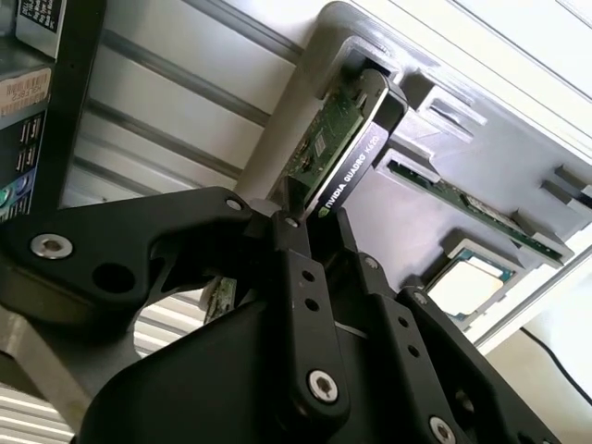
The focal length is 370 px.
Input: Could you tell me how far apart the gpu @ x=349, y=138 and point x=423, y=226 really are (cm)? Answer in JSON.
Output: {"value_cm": 13.4}
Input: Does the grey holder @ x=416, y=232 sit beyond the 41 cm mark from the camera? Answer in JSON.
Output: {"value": false}
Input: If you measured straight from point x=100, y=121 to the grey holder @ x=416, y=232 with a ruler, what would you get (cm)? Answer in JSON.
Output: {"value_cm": 20.8}
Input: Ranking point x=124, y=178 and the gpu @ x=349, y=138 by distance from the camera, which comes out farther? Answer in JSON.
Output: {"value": "point x=124, y=178"}
